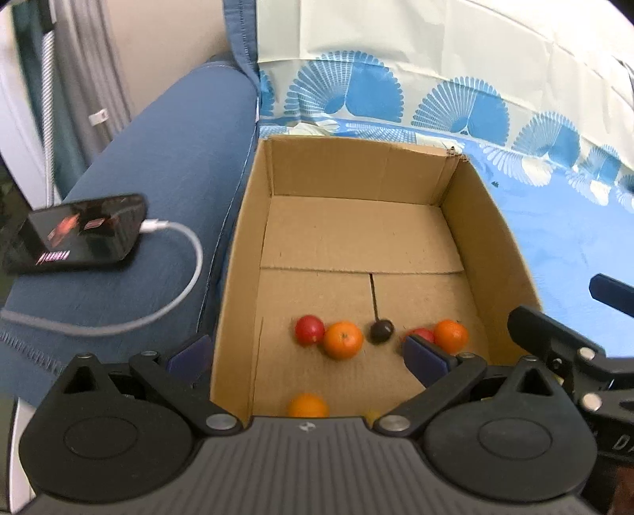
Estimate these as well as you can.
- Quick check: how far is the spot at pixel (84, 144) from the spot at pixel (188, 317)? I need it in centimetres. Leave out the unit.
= 67.1
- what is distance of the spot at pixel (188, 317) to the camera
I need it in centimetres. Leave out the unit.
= 22.4
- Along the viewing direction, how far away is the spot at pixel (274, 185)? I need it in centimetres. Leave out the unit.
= 40.9
